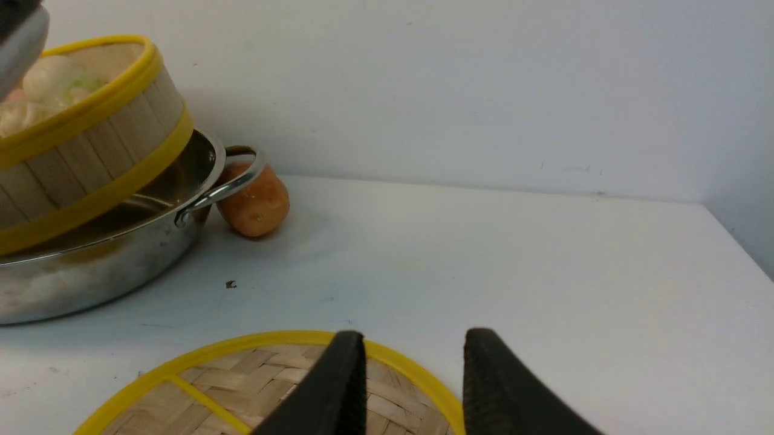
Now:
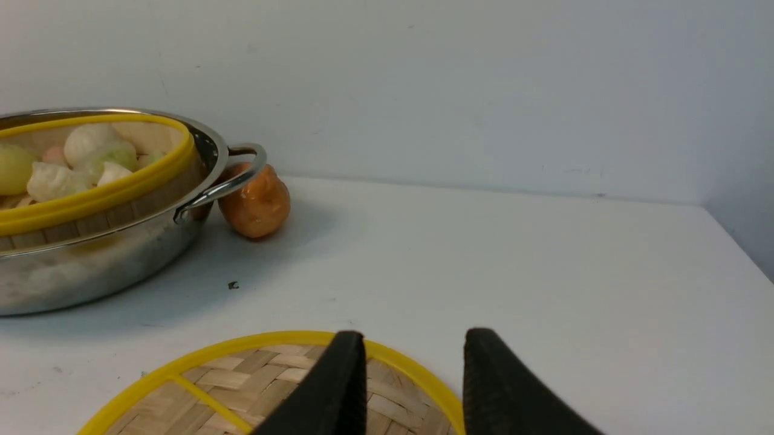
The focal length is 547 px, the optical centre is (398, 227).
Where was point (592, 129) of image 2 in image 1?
[592, 128]
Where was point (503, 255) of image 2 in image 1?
[502, 254]
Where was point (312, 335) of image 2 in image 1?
[311, 335]
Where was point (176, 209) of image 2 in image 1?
[177, 212]
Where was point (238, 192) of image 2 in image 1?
[239, 192]
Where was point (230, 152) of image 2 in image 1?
[227, 152]
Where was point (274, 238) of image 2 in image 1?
[273, 237]
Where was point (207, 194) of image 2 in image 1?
[208, 196]
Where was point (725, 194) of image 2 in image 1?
[726, 192]
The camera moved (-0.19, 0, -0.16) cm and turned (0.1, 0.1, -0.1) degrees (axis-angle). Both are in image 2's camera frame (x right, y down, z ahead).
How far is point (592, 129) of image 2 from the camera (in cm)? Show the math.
In image 1: (592, 128)
Lens distortion: small
Corrected for the turn = (592, 128) rotated by (-0.1, -0.1, 0.1) degrees = (591, 129)
Shift in x = 591 - 592 = -1 px, too small to triangulate
Depth ~ 54.2 cm
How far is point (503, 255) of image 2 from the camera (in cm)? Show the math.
In image 1: (502, 254)
Lens distortion: small
Corrected for the turn = (502, 254) rotated by (-0.1, -0.1, 0.1) degrees = (501, 255)
Shift in x = 501 - 503 = -2 px, too small to triangulate
Depth ~ 47.2 cm
